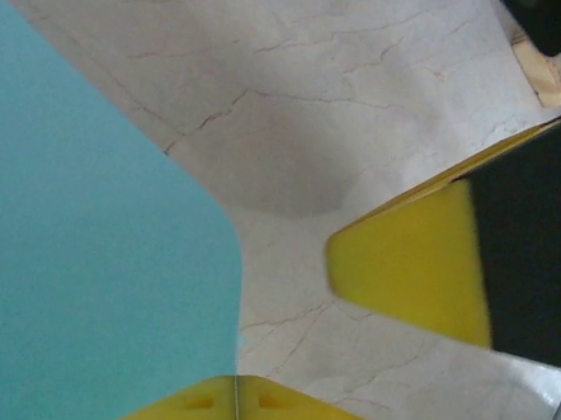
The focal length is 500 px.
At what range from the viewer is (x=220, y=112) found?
0.169m

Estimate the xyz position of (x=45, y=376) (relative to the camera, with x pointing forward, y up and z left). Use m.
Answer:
(0.118, -0.041, 0.059)

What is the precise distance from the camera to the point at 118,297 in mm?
134

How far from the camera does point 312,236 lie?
7.60 inches

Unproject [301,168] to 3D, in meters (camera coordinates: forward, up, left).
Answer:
(0.193, 0.016, -0.008)

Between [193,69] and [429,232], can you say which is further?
[193,69]

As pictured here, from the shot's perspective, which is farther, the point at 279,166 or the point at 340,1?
the point at 340,1

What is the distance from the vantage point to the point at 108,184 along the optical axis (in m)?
0.137

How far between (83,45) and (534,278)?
0.413ft

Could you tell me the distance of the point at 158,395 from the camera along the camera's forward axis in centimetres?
13.9

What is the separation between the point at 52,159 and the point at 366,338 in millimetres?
142

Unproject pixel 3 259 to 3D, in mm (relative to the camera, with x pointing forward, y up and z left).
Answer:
(115, -12, 67)

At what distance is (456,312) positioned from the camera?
0.105 m

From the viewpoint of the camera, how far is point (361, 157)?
0.221 meters

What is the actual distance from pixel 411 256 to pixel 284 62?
11.1 centimetres

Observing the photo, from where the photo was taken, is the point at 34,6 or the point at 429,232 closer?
the point at 429,232

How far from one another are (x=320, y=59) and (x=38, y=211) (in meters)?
0.134

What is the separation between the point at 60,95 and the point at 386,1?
0.595 ft

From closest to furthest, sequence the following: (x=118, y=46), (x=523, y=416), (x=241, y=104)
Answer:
1. (x=118, y=46)
2. (x=241, y=104)
3. (x=523, y=416)

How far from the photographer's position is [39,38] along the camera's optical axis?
0.128 meters

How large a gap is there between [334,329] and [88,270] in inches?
4.03

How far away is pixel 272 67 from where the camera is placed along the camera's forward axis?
19.0 centimetres

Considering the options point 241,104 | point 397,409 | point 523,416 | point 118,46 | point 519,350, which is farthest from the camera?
point 523,416
